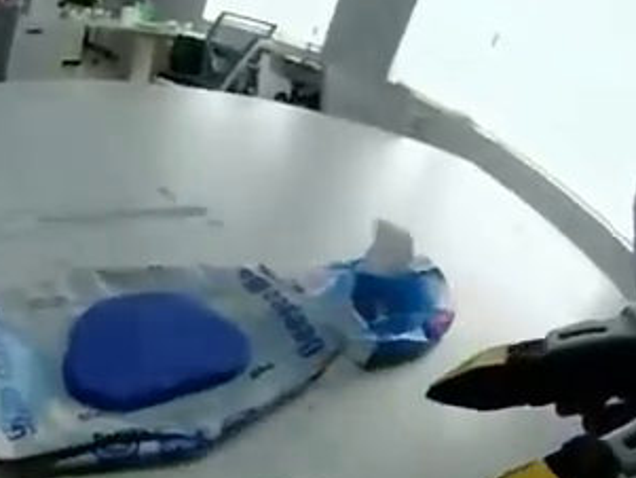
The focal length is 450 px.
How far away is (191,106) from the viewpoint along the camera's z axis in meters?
0.762

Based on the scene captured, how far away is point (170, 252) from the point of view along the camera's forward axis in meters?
0.338

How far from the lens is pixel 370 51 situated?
2.797 m

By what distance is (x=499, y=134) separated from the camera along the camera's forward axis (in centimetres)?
231.3

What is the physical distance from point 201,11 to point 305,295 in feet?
14.032

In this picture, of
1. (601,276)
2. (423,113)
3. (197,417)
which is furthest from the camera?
(423,113)

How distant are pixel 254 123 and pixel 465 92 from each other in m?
2.028

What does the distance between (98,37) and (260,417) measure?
410.2cm

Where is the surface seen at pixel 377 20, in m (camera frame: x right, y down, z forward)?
(0.450, -1.469, 2.722)

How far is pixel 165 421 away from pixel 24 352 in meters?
0.084

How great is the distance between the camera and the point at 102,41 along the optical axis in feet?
11.123

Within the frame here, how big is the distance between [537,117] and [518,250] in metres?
1.743

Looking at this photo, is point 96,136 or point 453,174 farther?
point 453,174

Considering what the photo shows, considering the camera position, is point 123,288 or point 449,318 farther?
point 449,318

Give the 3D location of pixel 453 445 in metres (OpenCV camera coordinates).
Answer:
(0.097, 0.130, 0.271)

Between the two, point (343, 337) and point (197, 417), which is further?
point (343, 337)

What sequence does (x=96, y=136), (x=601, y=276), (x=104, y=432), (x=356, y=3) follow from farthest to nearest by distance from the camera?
(x=356, y=3) → (x=601, y=276) → (x=96, y=136) → (x=104, y=432)

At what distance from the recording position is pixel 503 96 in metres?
2.263

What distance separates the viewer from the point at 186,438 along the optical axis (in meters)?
0.191

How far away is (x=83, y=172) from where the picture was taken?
0.415 metres

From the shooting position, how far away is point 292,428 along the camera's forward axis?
0.232m

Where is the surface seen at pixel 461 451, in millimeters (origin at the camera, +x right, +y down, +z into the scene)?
(103, 134, 270)

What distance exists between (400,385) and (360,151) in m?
0.630
